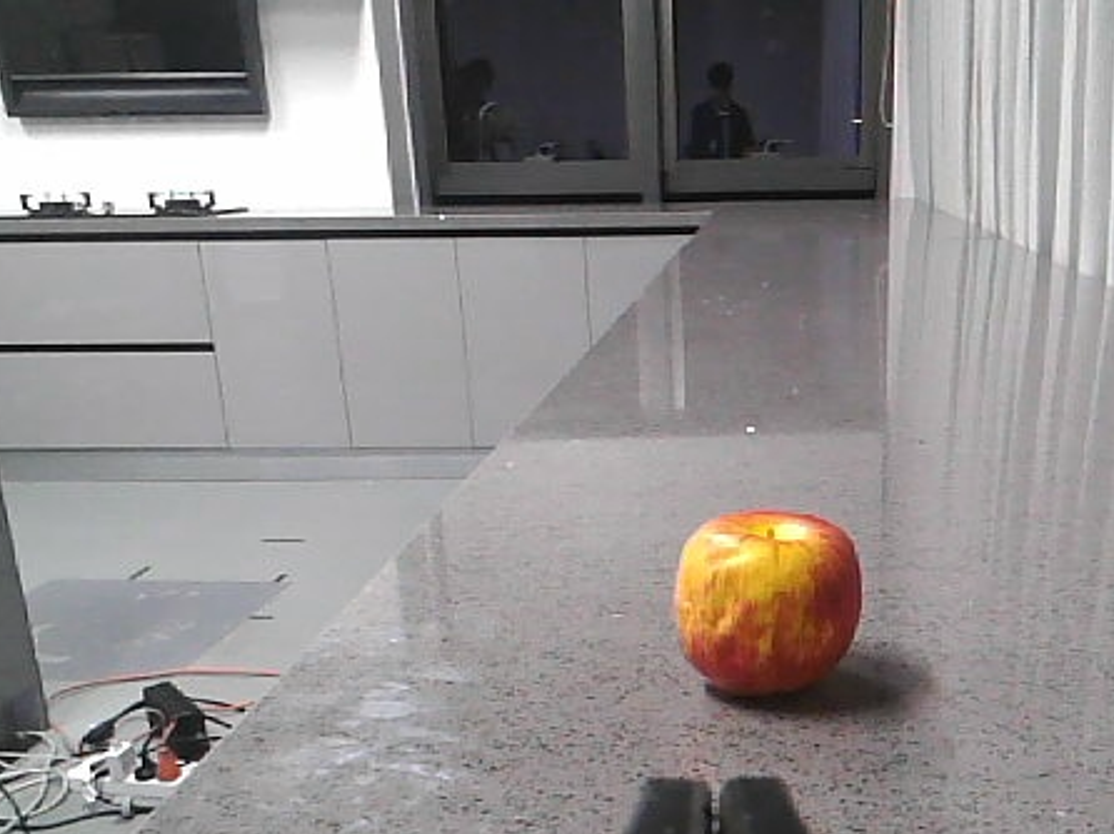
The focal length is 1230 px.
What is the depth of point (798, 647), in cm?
44.3
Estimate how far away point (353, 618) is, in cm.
56.2
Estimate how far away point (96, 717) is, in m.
2.487
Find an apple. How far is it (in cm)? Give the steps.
Location: (770, 603)
Endpoints: (675, 603), (862, 603)
Apparent size = 862 - 675 = 187 px
Real size ≈ 6.9 cm
Distance = focal length · real size / apparent size = 1230 · 6.9 / 187 = 45.4 cm
